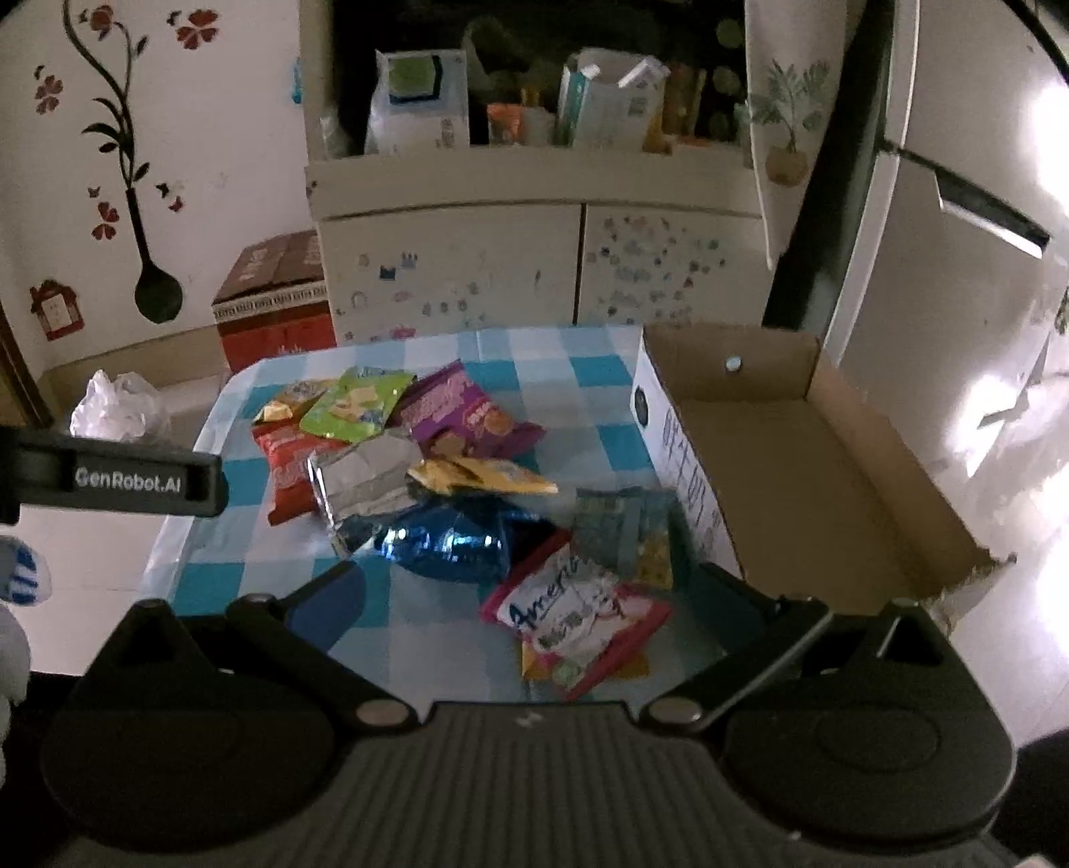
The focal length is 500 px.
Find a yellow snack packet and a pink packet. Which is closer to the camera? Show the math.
Yellow snack packet: at (439, 474), depth ≈ 28.2 cm
Pink packet: at (580, 622), depth ≈ 24.3 cm
Compare the depths: 24.3 < 28.2
Answer: pink packet
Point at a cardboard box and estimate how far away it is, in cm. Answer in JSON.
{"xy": [803, 493], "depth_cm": 34.8}
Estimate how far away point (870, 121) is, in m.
0.381
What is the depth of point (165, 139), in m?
0.614
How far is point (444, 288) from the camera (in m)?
0.489
